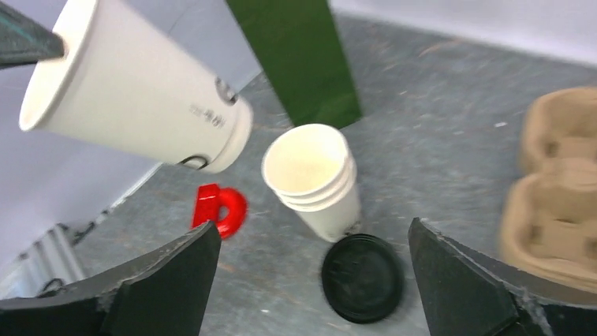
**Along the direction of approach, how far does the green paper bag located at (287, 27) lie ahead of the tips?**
Around 0.325 meters forward.

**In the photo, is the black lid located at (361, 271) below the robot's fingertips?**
Yes.

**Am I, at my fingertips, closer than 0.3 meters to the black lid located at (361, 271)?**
yes

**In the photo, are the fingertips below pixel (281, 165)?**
Yes.

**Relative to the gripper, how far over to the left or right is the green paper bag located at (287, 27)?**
I'd say 0.034 meters to the left.

